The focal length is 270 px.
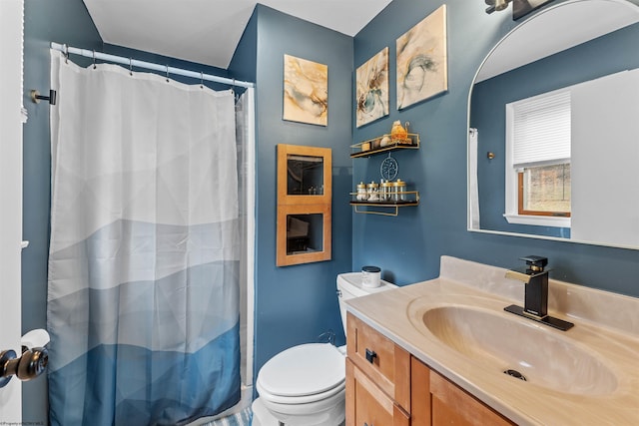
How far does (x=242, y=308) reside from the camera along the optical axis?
174cm

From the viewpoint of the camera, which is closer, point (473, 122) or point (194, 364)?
point (473, 122)

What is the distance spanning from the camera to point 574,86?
852mm

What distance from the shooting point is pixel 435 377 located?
66 cm

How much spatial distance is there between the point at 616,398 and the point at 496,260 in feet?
1.88

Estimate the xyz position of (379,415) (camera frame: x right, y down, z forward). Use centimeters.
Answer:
(19, 64, 85)

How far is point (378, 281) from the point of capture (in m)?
1.49

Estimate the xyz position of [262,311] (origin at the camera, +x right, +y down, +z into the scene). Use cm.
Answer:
(-35, 61, 165)

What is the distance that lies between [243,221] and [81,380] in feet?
3.61

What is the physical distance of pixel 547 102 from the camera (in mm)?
910

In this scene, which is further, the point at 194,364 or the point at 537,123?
the point at 194,364

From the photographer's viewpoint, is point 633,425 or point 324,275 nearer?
point 633,425

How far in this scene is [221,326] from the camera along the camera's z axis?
64.1 inches

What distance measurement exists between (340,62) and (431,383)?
1.92 metres

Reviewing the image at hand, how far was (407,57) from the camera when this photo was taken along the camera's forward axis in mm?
1420

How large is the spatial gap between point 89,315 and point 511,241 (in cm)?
198

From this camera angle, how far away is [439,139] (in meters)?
1.28

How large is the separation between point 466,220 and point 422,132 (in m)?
0.50

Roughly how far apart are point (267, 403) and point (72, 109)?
1659 millimetres

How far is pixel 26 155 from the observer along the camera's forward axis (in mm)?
1048

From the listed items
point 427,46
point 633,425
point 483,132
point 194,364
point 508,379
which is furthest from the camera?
point 194,364

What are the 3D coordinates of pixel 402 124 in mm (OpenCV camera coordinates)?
(462, -493, 1486)

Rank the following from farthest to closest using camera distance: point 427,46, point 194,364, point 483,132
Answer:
point 194,364, point 427,46, point 483,132
